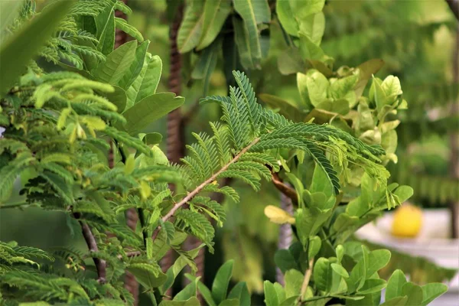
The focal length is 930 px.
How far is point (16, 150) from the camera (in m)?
0.887
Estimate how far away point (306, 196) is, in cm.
125.7
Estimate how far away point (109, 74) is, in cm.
105.1
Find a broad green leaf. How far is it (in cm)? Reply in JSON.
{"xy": [150, 110], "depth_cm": 104.5}
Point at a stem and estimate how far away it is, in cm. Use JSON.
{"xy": [207, 181], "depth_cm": 103.8}
